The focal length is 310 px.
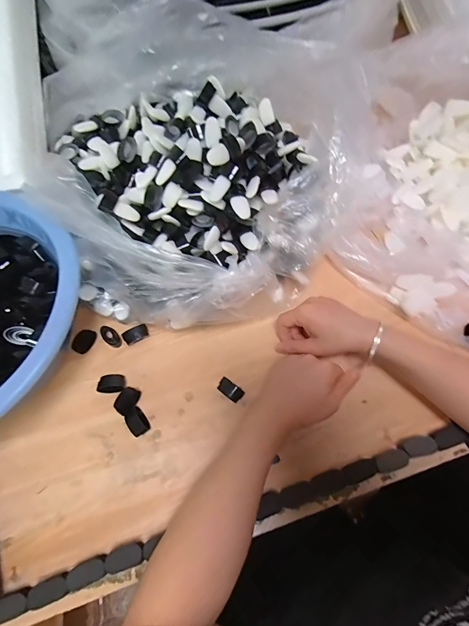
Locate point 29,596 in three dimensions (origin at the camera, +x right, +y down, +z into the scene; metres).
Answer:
(-0.200, 0.276, 0.303)

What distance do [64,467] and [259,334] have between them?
11.55 inches

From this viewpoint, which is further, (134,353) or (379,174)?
(379,174)

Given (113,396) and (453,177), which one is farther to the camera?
(453,177)

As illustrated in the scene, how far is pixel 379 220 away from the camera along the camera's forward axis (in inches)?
20.65

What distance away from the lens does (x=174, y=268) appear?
354 millimetres

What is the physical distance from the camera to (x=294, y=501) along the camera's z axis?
35.0 centimetres

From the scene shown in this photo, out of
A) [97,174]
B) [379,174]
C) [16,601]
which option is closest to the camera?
[16,601]

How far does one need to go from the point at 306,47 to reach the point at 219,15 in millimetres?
154

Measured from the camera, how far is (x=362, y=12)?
1.802 ft

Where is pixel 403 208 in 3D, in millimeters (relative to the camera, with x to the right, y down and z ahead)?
(278, -173, 515)

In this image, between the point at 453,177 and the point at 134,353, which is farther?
the point at 453,177

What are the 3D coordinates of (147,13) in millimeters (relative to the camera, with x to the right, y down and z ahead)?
(-118, -403, 421)

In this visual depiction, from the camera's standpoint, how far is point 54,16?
476mm

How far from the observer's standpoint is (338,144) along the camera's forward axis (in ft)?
1.22

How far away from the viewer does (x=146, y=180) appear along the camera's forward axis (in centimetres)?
42.0

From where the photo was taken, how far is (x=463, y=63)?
0.49m

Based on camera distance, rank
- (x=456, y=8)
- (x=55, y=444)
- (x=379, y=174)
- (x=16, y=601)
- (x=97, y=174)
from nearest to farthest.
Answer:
(x=16, y=601) < (x=55, y=444) < (x=97, y=174) < (x=379, y=174) < (x=456, y=8)

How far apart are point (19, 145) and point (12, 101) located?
0.07 metres

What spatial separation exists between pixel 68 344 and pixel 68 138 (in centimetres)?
35.2

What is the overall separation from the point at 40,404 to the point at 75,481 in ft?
0.35

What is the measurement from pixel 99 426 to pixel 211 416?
0.14 m

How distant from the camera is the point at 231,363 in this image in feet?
1.40
